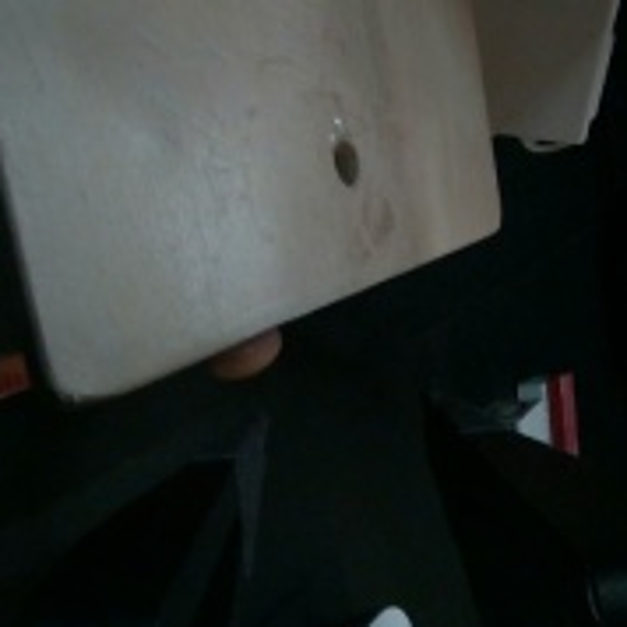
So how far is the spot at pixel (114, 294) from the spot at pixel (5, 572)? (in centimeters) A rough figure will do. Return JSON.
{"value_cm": 11}
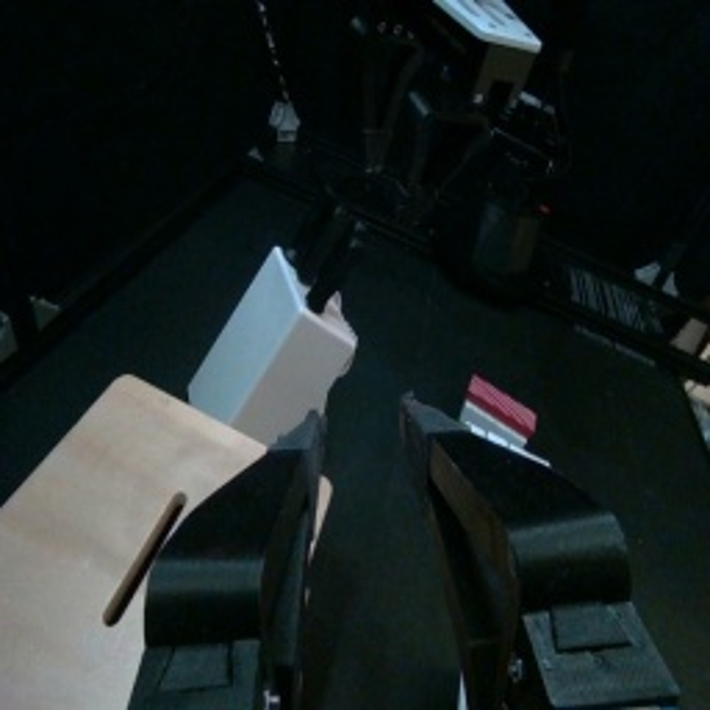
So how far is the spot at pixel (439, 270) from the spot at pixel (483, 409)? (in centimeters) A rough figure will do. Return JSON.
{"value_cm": 24}
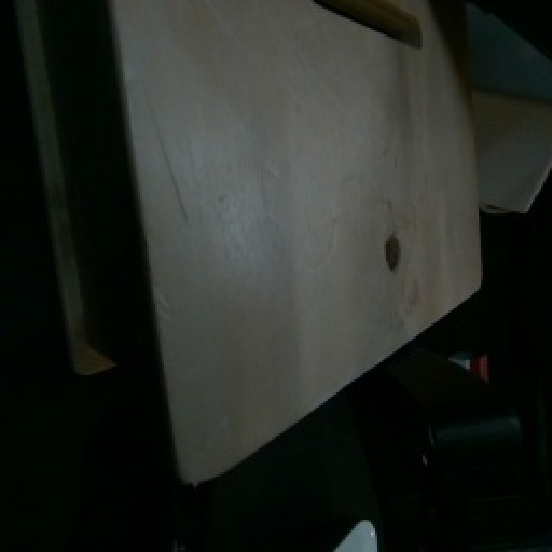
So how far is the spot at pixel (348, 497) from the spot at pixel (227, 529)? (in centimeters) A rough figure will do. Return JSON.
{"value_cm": 10}
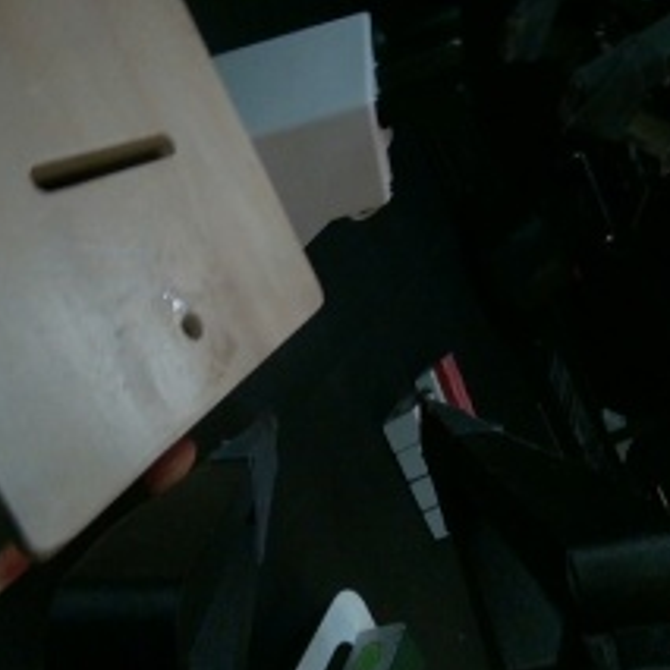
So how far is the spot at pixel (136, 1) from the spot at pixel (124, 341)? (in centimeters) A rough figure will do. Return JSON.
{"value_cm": 10}
